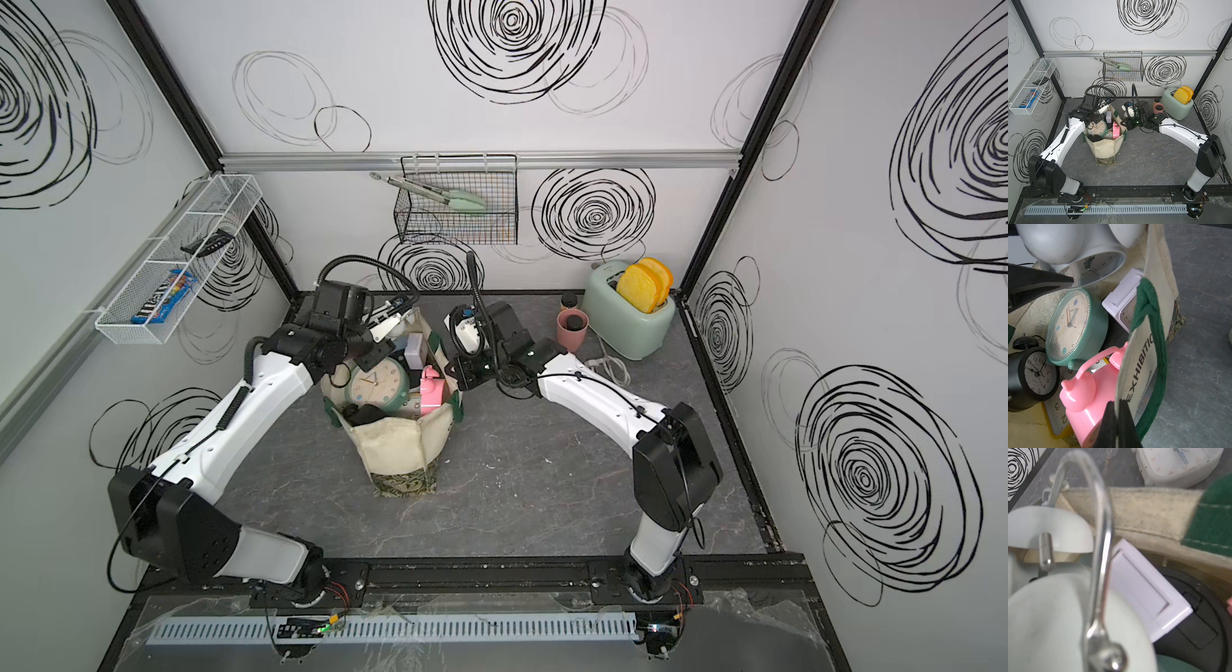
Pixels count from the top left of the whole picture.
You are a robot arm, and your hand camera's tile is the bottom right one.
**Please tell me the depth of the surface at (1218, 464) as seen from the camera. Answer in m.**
0.337

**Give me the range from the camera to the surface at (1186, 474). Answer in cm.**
30.2

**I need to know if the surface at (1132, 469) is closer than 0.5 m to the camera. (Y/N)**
Y

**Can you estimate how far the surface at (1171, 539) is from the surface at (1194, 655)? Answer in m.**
0.101

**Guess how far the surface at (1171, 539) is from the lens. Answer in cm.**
11.9

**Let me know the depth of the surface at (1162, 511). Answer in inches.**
4.3

